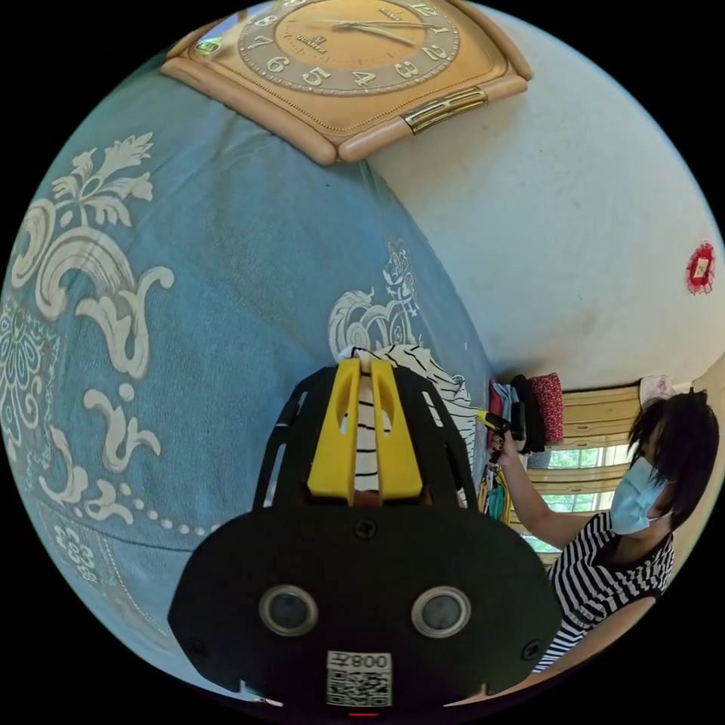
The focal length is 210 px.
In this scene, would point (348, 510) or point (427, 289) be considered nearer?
point (348, 510)

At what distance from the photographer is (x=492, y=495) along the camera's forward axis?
2.662 ft

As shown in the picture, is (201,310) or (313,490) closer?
(313,490)

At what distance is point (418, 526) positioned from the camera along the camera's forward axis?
0.047m

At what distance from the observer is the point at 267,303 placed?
158 millimetres

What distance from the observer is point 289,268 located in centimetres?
17.5

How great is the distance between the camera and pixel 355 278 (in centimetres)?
24.6

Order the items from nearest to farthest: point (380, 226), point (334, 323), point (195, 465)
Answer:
point (195, 465) → point (334, 323) → point (380, 226)

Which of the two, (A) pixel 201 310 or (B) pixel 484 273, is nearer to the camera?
(A) pixel 201 310

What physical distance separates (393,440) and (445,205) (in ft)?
1.640

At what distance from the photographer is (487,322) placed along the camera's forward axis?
0.753 m

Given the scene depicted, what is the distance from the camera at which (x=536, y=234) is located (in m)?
0.349

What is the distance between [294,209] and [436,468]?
0.814 feet

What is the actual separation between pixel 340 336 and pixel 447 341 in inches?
13.70

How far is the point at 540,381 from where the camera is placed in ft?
2.973

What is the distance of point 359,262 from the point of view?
0.830 feet

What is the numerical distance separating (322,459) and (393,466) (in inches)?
0.99

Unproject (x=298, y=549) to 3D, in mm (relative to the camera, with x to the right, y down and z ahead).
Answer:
(-17, 47, 41)

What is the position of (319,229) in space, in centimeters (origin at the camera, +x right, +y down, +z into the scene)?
(-5.2, -15.3, 20.2)

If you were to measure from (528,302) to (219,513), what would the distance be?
2.920ft

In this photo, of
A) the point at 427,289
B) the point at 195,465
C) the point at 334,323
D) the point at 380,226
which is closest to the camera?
the point at 195,465

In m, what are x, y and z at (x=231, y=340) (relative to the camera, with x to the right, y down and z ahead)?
(-0.097, -0.020, 0.135)
